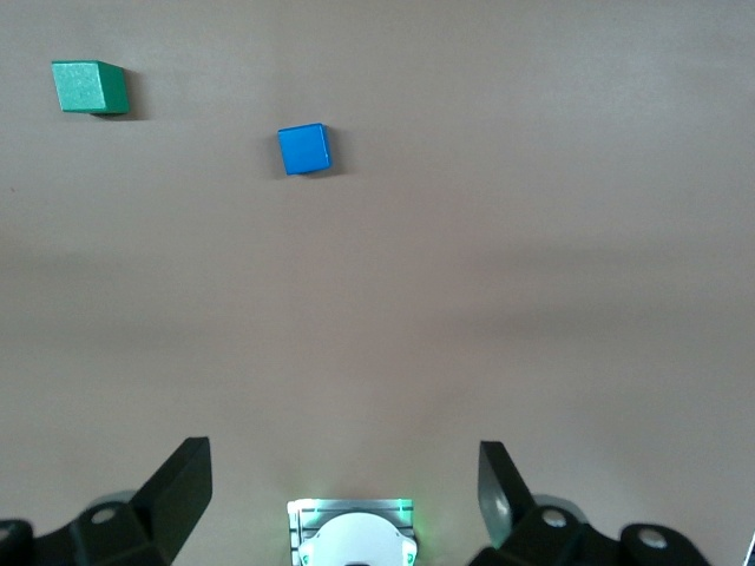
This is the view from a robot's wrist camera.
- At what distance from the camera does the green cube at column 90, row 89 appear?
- 480 millimeters.
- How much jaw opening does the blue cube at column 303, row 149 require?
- 54 millimeters.
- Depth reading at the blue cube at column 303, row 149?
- 509 millimeters.
